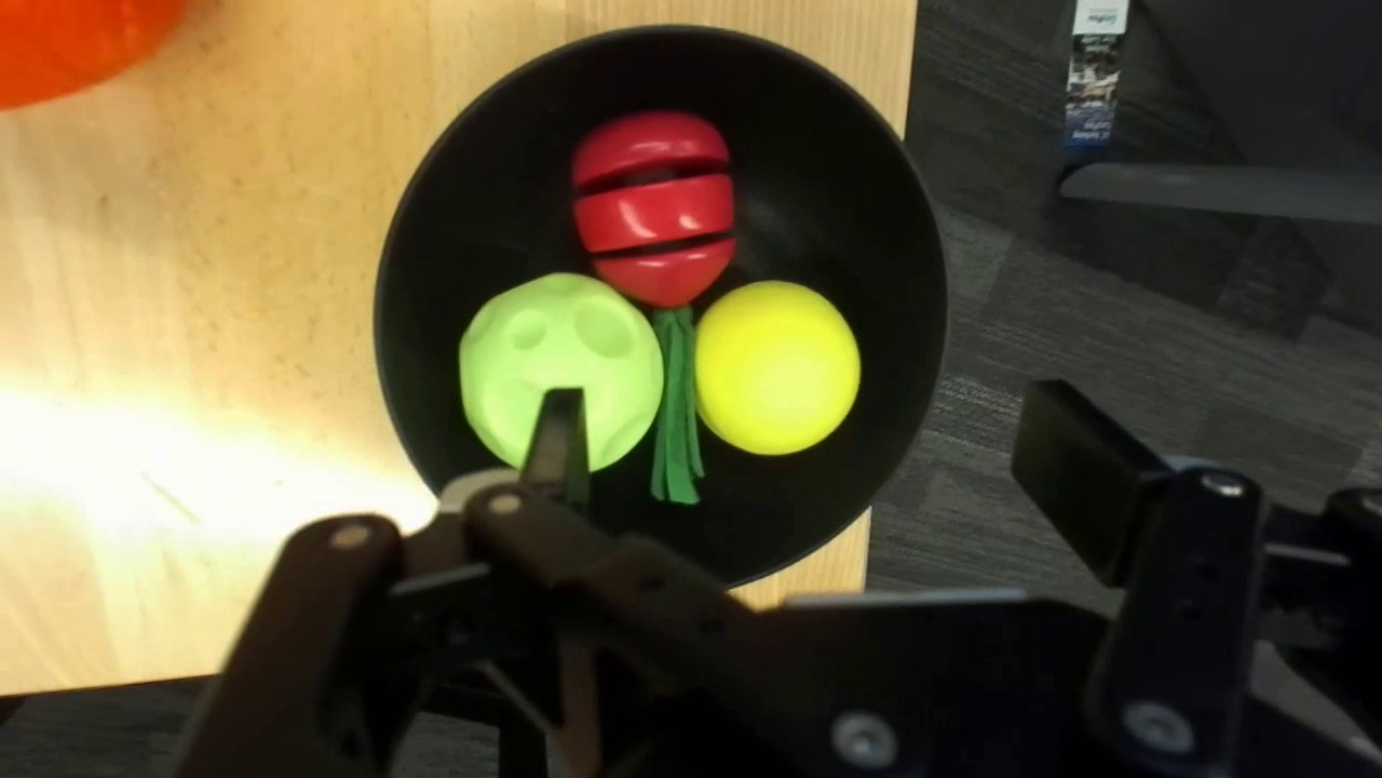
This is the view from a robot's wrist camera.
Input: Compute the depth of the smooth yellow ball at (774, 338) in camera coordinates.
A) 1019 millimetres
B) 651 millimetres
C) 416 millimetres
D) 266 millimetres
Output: D)
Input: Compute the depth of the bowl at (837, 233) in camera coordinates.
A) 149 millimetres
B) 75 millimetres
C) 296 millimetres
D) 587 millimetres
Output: C)
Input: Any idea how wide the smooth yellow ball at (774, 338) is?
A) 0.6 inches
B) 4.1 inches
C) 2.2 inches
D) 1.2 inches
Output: C)
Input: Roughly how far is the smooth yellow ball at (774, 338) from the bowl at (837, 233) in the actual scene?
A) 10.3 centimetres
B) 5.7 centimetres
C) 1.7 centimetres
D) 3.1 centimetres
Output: B)
